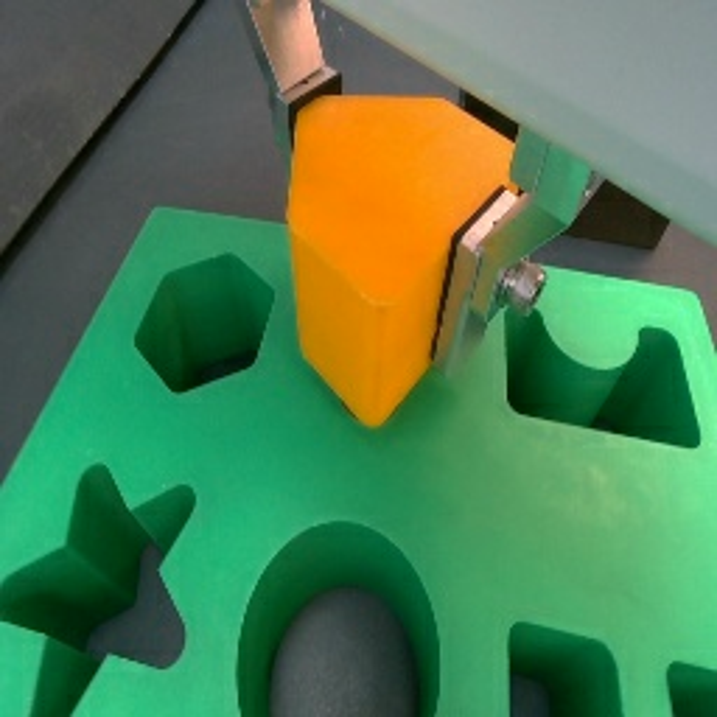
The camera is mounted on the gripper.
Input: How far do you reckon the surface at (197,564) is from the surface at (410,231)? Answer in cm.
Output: 9.1 cm
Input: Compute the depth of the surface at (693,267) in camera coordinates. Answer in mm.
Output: 242 mm
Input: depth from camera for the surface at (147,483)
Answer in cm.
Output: 13.5 cm
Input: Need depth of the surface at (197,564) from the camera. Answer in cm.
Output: 12.4 cm
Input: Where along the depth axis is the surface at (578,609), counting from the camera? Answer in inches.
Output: 4.6 in
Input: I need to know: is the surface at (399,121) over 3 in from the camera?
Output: Yes
